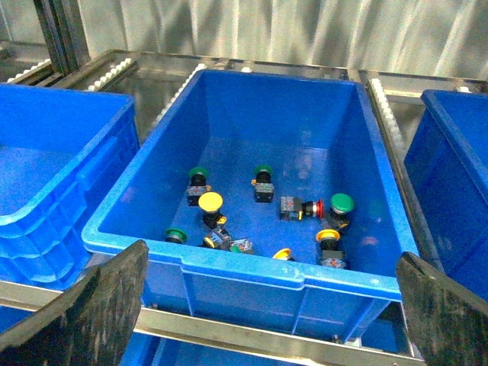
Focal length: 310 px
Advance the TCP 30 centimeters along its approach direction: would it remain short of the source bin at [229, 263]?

No.

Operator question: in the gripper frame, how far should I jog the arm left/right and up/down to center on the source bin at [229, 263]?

Left: 23 millimeters, down: 146 millimeters.

